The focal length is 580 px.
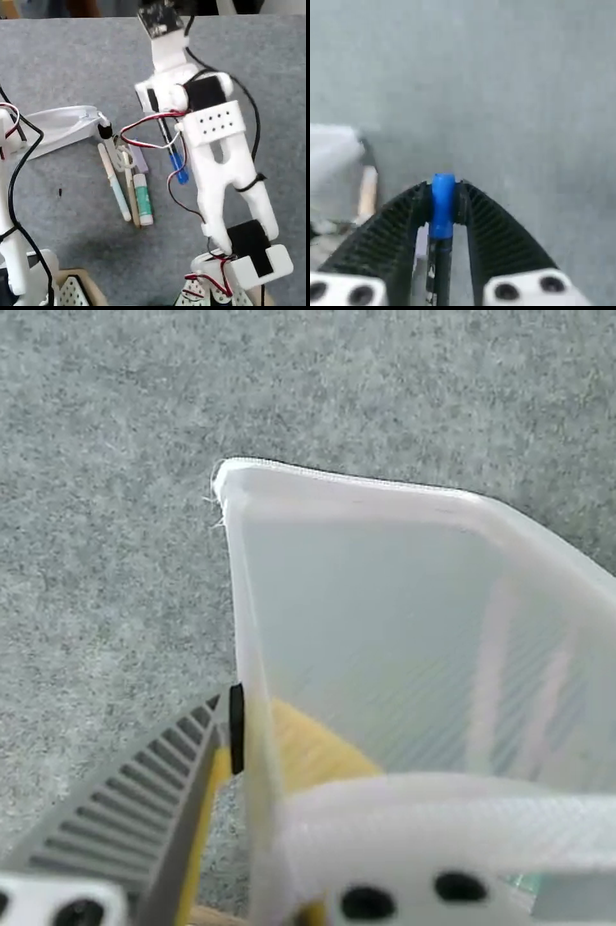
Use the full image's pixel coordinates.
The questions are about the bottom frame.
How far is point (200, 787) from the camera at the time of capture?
0.079 meters

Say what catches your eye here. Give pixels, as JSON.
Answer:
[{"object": "clear pouch", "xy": [384, 618]}]

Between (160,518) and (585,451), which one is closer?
(160,518)

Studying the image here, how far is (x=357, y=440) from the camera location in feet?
0.870

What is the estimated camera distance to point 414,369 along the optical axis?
0.265m

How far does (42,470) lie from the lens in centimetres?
24.5

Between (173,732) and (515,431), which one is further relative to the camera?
(515,431)

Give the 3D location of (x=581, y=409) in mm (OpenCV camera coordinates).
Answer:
(126, -97, 279)

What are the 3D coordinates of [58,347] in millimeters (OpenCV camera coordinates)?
(-105, -114, 239)

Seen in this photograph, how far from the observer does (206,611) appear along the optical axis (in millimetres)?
264

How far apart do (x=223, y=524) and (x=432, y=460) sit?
100 millimetres

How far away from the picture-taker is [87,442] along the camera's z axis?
24.7 cm

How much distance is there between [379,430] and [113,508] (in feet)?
0.407

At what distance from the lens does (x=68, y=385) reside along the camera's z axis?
0.794 ft

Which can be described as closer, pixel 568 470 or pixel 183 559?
pixel 183 559

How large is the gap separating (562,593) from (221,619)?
14.0 cm

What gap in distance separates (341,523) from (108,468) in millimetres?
115

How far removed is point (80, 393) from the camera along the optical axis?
0.243m
